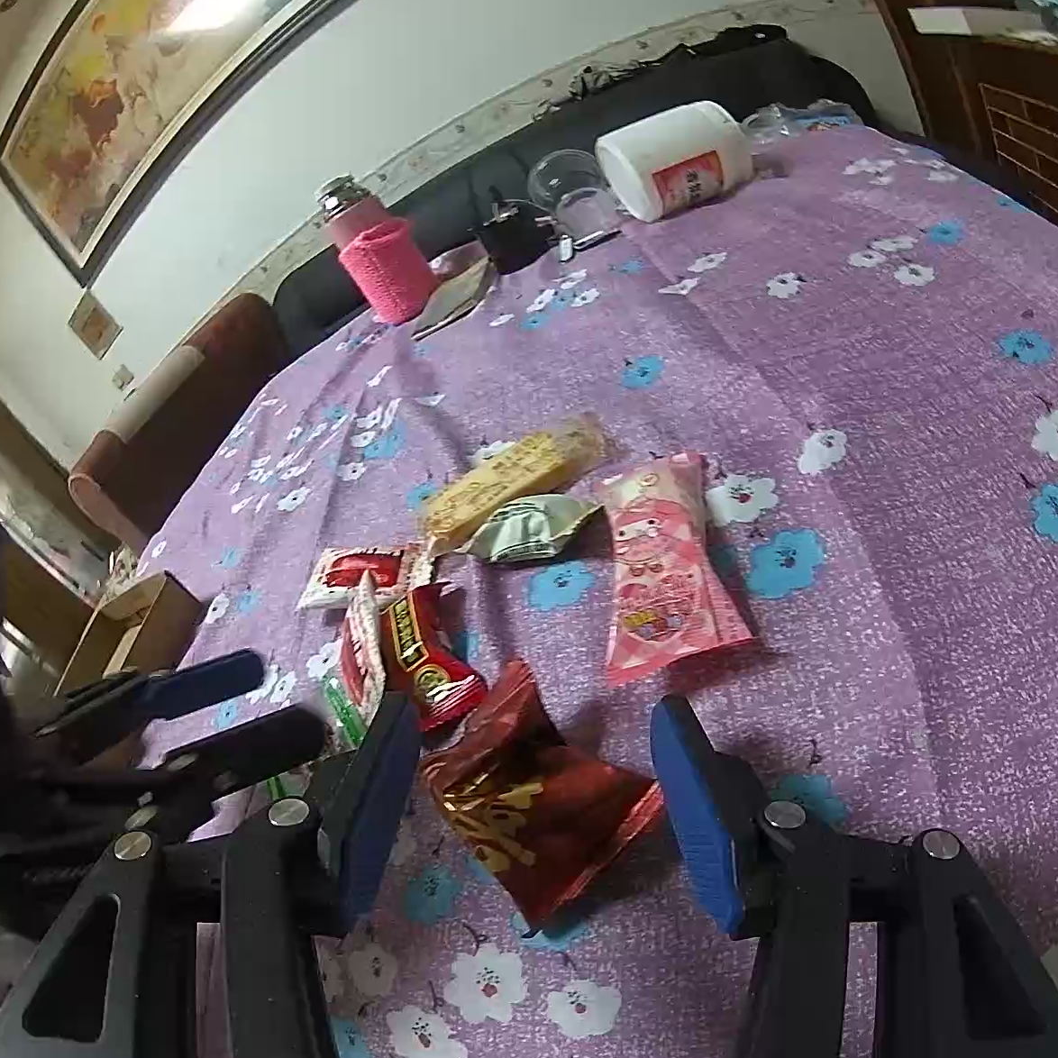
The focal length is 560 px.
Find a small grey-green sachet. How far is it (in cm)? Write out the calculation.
Position in the image: (533, 525)
Edge pixels: (529, 496), (537, 562)
Apparent size = √((537 - 529)² + (562 - 496)²) = 66 px
True size ≈ 2.4 cm
Depth = focal length × true size / apparent size = 560 × 2.4 / 66 = 20.4 cm
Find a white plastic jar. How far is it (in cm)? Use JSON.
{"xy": [677, 160], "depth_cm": 33.3}
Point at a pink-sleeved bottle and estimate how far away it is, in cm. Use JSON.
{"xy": [384, 269], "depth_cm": 51.5}
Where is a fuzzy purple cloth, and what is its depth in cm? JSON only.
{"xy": [902, 318], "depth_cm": 18.1}
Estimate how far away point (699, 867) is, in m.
0.079
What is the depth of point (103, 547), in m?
2.711
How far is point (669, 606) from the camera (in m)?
0.146
